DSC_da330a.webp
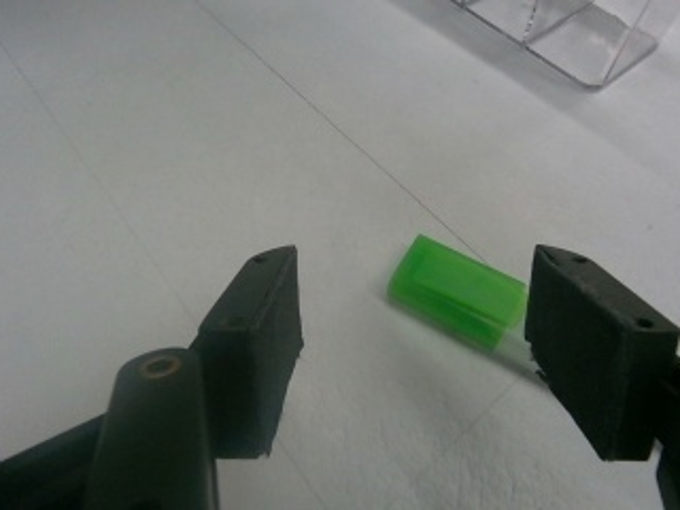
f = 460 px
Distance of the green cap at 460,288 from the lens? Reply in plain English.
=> Approximately 5.7 inches.
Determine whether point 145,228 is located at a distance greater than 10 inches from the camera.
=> No
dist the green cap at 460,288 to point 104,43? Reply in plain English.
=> Close to 8.4 inches.
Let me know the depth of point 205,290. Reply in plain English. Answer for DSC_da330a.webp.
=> About 6.5 inches from the camera.
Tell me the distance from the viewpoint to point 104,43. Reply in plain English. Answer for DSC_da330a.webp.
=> Somewhere near 9.3 inches.
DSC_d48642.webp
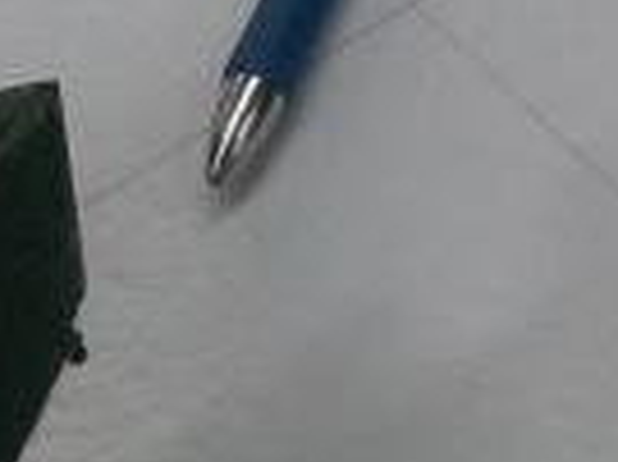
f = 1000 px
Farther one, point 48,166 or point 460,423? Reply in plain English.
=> Point 460,423, I'd say.
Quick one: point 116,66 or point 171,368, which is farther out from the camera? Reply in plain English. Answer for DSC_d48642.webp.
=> Probably point 116,66.
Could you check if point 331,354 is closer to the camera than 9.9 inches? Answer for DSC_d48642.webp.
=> Yes
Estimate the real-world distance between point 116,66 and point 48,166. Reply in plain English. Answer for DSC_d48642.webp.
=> About 2.6 inches apart.
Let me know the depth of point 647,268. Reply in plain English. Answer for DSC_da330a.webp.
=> Roughly 6.3 inches from the viewpoint.
